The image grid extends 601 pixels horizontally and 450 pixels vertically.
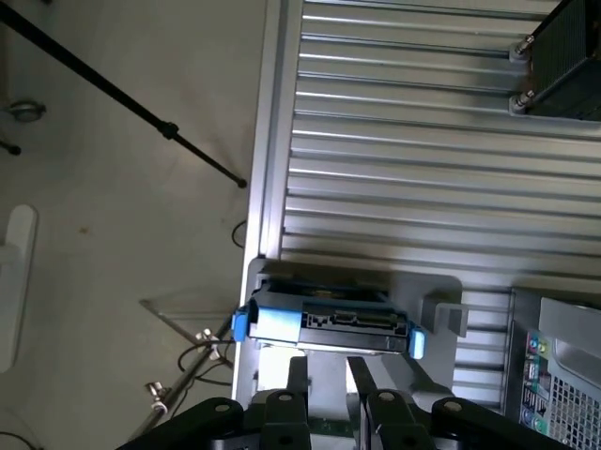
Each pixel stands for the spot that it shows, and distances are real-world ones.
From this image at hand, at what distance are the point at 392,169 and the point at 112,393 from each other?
1314 millimetres

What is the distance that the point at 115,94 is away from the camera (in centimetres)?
62.9

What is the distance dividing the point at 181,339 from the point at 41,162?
31.08 inches

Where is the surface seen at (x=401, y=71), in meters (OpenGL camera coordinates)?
(0.104, 0.162, -0.377)

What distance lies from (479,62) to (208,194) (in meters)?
1.002

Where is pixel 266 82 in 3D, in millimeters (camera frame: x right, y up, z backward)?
(-35, 153, -381)

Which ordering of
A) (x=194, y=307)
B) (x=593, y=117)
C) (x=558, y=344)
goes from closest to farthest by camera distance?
(x=558, y=344) < (x=593, y=117) < (x=194, y=307)

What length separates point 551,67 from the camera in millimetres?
319

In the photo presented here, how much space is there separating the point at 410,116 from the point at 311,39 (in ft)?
0.428

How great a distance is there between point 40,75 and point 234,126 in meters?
0.716

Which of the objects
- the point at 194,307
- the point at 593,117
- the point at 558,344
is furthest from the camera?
the point at 194,307

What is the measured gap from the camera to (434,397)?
0.233 metres

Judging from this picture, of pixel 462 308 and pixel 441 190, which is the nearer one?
pixel 462 308

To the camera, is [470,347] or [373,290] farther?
[470,347]

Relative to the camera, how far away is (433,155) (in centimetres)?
37.6

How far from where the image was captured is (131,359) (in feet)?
4.122

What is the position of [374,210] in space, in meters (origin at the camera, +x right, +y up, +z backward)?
(0.076, 0.019, -0.378)

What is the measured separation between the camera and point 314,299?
0.861 ft

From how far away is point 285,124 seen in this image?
14.98 inches

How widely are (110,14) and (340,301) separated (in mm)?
1453

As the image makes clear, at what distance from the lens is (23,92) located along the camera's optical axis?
1.284 metres

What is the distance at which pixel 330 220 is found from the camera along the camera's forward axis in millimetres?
380

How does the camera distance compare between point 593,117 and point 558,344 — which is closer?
point 558,344
